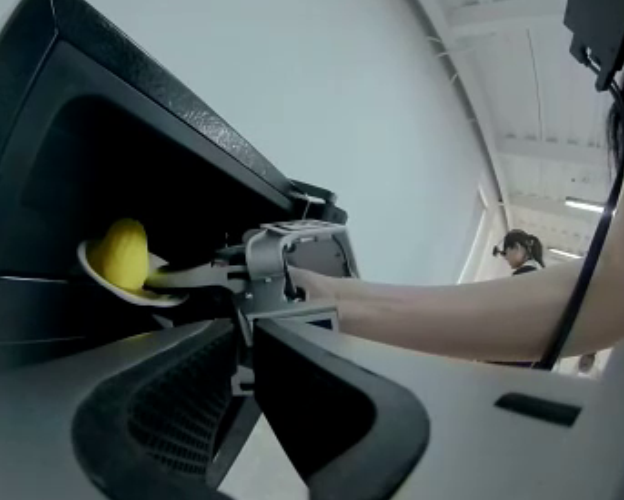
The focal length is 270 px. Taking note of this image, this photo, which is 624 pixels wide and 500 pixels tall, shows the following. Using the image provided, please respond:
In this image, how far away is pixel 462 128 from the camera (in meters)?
2.515

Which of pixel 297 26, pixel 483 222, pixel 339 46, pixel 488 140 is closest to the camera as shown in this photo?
pixel 297 26

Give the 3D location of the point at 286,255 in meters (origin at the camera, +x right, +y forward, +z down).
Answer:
(-0.021, 0.235, 0.005)

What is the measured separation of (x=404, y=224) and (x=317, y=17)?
147.2 centimetres

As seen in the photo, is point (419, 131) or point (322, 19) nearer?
point (322, 19)

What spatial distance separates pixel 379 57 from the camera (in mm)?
1341

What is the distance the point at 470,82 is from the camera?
2.134 m

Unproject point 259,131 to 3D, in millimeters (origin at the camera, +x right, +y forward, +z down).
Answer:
(-188, 953, -442)

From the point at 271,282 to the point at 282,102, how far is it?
987 mm

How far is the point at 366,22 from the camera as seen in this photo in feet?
3.928

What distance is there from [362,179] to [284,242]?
136.4 cm

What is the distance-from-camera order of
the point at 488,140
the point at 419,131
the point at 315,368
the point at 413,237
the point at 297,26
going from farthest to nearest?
the point at 488,140 → the point at 413,237 → the point at 419,131 → the point at 297,26 → the point at 315,368

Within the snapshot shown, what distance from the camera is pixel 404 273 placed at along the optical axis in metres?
2.247

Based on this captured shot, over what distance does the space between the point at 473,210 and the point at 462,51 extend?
201.7 cm

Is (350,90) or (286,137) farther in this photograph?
(350,90)

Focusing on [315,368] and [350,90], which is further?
[350,90]

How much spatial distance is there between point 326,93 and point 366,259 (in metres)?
1.013

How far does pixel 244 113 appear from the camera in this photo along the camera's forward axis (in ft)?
2.905

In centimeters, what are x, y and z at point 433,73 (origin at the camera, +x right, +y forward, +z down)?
(102.4, 185.7, -129.8)

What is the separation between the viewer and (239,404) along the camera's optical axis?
38.7 cm

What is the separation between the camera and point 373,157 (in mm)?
1523

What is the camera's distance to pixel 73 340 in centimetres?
38.0

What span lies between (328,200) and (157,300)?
0.252 metres
